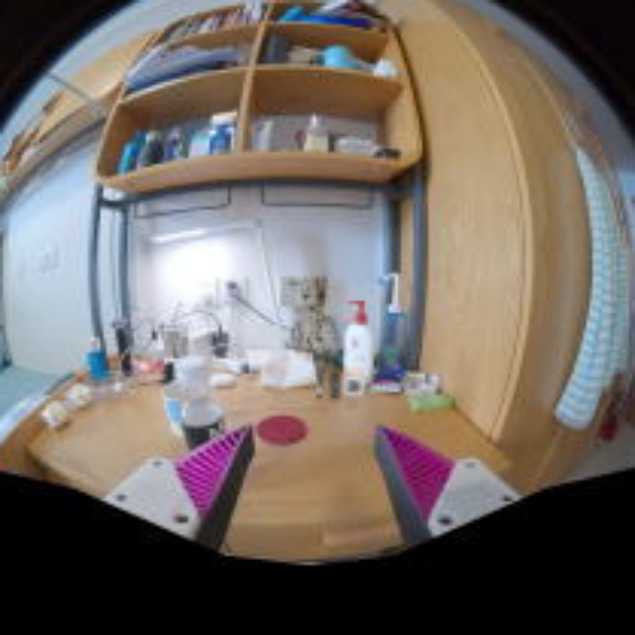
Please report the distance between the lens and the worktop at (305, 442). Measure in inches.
15.9
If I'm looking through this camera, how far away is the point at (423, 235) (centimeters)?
59.8
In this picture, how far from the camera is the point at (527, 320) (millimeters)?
303
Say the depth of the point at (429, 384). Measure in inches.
22.2
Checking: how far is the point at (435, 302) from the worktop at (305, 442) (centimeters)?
42.6
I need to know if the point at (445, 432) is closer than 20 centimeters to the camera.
no
